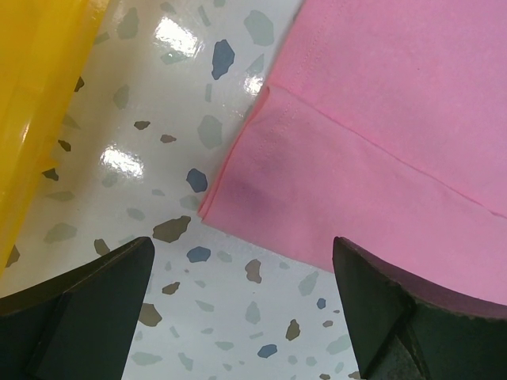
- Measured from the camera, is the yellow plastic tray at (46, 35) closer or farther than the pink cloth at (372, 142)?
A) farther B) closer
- B)
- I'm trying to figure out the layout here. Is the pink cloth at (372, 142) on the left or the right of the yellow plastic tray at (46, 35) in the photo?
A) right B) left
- A)
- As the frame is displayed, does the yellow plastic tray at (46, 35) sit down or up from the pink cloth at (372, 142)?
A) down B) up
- B)
